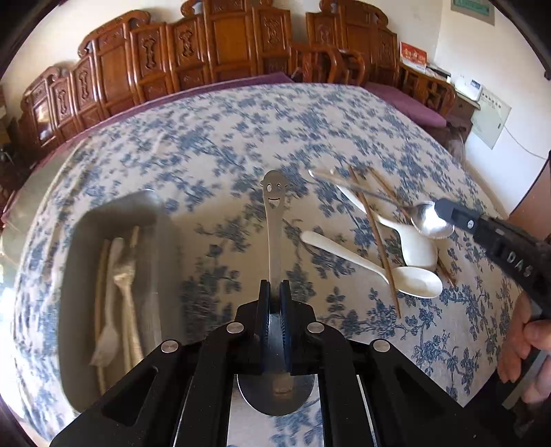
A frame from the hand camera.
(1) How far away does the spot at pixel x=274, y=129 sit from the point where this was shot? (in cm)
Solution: 34.5
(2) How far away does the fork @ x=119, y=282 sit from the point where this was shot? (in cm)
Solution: 15.8
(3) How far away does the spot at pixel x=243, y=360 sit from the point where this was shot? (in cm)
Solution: 6.5
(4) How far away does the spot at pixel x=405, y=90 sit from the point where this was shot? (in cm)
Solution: 101.5
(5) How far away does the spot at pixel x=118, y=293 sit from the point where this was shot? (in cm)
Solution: 16.8
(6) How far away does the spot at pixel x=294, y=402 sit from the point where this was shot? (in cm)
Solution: 7.9
